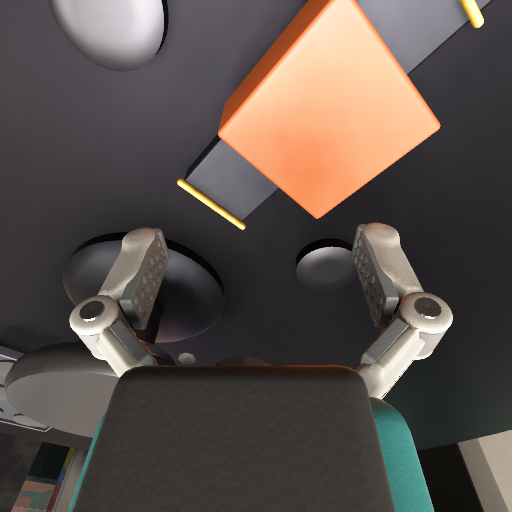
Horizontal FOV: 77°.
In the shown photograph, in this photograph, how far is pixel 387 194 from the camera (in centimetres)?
22.3

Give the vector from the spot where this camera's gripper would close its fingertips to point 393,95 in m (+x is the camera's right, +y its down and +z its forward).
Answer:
(0.054, -0.059, 0.009)

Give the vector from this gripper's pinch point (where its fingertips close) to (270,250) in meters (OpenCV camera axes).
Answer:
(0.011, 0.001, 0.142)

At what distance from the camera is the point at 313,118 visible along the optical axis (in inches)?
5.34

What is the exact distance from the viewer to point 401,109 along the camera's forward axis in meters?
0.132

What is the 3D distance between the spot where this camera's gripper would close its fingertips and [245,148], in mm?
51

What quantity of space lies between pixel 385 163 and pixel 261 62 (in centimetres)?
7.4

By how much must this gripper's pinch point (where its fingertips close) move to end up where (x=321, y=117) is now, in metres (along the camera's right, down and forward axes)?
(0.027, -0.053, 0.015)

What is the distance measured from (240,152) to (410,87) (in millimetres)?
74

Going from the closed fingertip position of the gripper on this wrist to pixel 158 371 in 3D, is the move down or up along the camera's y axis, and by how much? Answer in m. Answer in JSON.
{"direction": "down", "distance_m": 0.020}

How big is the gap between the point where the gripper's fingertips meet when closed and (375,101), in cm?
7.5

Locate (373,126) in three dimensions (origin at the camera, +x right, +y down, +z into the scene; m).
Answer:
(0.051, -0.056, 0.137)

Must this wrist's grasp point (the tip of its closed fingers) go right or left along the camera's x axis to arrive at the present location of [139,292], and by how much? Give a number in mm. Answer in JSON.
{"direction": "left", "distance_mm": 37}

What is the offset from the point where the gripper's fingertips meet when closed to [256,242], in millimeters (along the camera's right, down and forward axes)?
(-1, -5, 137)

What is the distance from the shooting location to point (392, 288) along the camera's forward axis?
9.1 cm

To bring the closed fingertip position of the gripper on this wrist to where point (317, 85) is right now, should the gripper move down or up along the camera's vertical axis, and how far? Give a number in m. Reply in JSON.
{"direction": "up", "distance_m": 0.062}

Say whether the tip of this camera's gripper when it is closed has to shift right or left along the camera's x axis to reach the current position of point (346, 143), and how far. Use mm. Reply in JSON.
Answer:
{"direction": "right", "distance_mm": 39}

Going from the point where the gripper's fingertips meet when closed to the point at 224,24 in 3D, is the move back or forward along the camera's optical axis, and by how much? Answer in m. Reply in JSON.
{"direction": "forward", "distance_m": 0.037}

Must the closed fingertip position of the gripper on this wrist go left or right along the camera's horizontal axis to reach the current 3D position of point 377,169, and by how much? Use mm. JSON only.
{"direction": "right", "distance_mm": 57}

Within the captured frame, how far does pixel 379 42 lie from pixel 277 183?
0.068 meters
